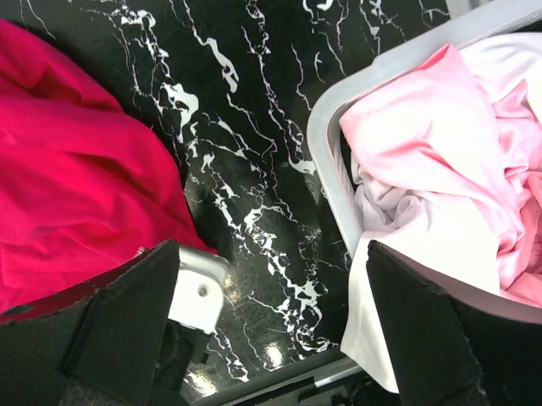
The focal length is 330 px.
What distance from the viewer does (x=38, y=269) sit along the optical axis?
36.5 cm

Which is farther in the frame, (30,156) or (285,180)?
(285,180)

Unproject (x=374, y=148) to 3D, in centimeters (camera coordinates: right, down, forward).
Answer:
(8.4, -4.9, 27.7)

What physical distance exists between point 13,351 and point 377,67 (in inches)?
9.13

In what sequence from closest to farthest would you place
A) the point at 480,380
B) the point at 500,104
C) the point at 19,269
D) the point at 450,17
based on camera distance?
1. the point at 480,380
2. the point at 500,104
3. the point at 450,17
4. the point at 19,269

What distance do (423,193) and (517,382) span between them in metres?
0.24

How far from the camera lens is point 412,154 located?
0.28 meters

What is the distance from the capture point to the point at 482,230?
0.918 feet

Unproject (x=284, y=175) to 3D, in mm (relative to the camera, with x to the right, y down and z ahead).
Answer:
(10, -33, 351)

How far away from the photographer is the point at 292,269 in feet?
1.28

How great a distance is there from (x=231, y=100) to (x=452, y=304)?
290 mm

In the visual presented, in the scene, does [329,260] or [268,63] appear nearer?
[268,63]

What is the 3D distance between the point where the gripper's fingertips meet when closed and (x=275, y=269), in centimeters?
24.7

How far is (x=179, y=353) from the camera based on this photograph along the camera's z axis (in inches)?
8.47

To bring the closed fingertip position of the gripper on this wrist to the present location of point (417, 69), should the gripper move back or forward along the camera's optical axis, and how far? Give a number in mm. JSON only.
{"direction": "forward", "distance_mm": 71}

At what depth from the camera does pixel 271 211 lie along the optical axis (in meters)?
0.36

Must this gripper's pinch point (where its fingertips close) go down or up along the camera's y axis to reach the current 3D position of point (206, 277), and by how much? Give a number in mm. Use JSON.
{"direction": "down", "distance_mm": 26}

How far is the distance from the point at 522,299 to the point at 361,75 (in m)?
0.30

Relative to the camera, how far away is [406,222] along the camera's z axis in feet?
0.92

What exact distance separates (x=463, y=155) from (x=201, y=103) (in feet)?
0.79

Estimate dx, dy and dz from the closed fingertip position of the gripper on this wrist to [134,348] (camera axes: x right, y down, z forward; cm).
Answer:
(-4.2, 2.5, -4.6)

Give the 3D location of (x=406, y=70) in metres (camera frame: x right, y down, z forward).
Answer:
(0.089, -0.091, 0.221)

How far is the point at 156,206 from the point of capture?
1.092 feet

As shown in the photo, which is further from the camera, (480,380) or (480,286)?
(480,286)

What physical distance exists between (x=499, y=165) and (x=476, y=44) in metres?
0.11

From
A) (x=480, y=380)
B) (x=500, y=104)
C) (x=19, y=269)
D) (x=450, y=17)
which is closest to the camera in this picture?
(x=480, y=380)

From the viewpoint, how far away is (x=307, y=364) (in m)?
0.44
